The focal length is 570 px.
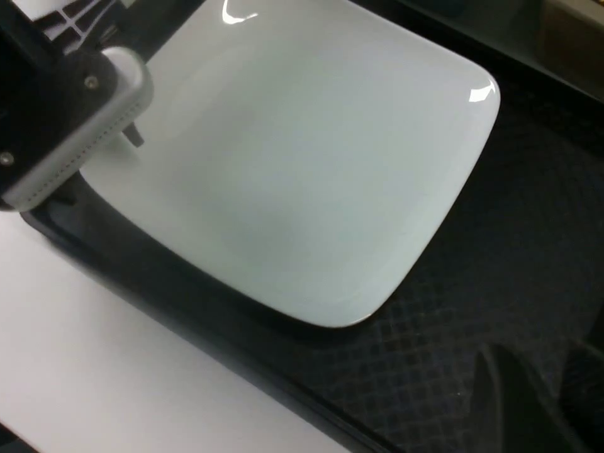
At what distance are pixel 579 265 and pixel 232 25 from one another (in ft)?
1.04

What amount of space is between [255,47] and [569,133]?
25.2 cm

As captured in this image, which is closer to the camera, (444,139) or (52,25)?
(52,25)

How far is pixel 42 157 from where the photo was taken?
244 millimetres

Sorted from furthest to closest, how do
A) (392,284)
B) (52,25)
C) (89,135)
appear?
(392,284), (52,25), (89,135)

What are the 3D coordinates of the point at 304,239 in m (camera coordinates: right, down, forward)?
(0.002, 0.009, 0.385)

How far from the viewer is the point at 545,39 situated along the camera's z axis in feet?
1.36

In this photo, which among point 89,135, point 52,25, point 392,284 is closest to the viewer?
point 89,135

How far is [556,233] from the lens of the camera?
1.310 feet

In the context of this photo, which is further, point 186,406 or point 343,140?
point 343,140

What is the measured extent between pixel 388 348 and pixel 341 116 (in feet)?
0.57

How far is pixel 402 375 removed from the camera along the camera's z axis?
1.166 feet

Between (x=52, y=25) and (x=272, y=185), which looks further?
(x=272, y=185)

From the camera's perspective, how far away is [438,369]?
35.8 cm

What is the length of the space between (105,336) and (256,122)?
0.18 meters

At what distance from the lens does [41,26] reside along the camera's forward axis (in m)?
0.31

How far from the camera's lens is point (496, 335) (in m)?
0.37

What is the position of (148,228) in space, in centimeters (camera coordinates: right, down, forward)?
(-10.4, 0.2, 39.5)

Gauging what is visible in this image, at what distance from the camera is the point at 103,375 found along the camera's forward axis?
0.36m

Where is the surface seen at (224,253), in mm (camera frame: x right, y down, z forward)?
(-51, 18, 383)

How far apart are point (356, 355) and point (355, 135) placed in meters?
0.16

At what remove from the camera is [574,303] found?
37.8cm

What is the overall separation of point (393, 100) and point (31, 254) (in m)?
0.28
